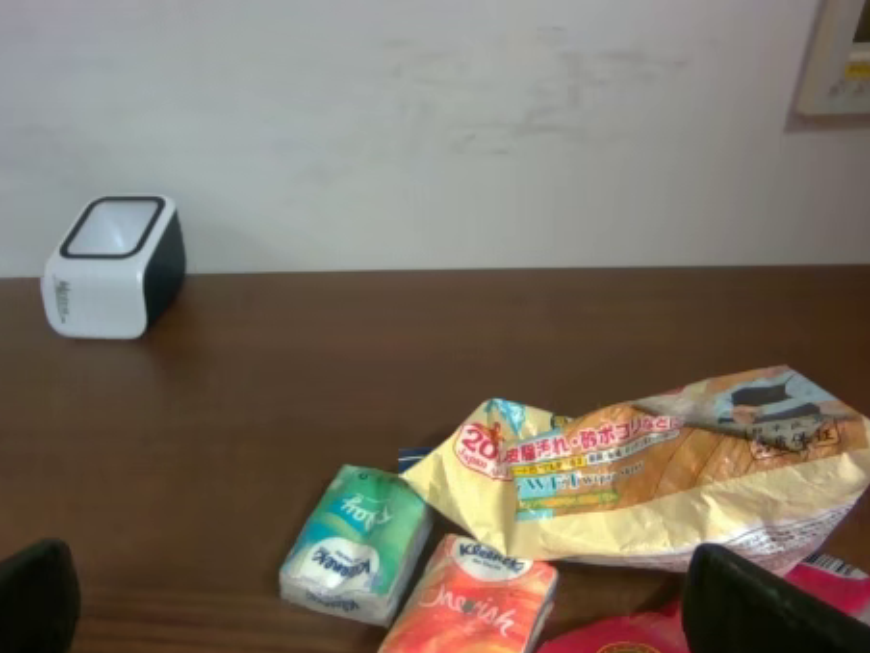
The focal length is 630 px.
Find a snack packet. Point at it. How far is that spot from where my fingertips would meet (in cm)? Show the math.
Where the fingertips would meet: pixel (376, 574), depth ~ 9.5 cm
Snack packet: pixel (736, 461), depth ~ 21.8 cm
Ahead = object depth - fingertip depth = 21.8 - 9.5 = 12.3 cm
Right of the fingertips ~ 12.6 cm
Down from the fingertips ~ 0.6 cm
Total distance = sqrt(ahead**2 + right**2 + down**2) = sqrt(12.3**2 + 12.6**2 + 0.6**2) = 17.6 cm
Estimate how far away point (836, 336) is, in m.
0.485
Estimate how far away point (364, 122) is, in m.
0.560
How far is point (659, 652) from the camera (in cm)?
22.3
